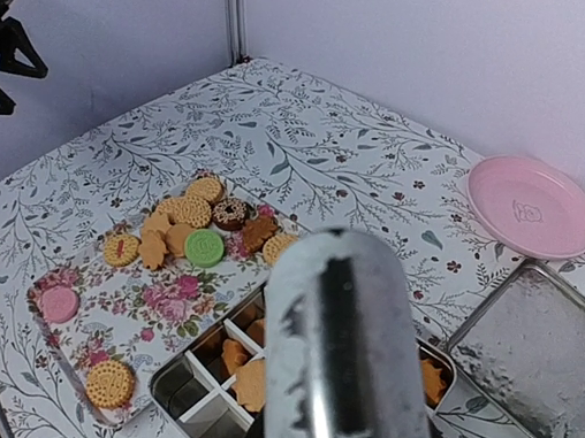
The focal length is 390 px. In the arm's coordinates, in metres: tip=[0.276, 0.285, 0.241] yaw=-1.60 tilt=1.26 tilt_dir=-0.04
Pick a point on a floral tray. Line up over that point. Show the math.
Floral tray: pixel (139, 314)
Going straight down, the gripper lands at: (341, 411)
Gap right in the picture ≈ -0.192 m
Gap up in the picture ≈ 0.157 m
Picture right, in the arm's axes = (cos(yaw), sin(yaw)) = (cos(-1.60), sin(-1.60)) = (-0.029, -1.000)
Picture up, in the arm's axes = (-sin(yaw), cos(yaw)) = (1.000, -0.029)
Move = gap right * picture right + gap up * picture up = -0.192 * (-0.029, -1.000) + 0.157 * (1.000, -0.029) = (0.163, 0.187) m
Target = tip + move = (0.276, 0.285) + (0.163, 0.187) = (0.439, 0.472) m
Length of the move = sqrt(0.163^2 + 0.187^2) = 0.248 m
Lined up to begin with (within 0.02 m)? 0.248 >= 0.02, so no
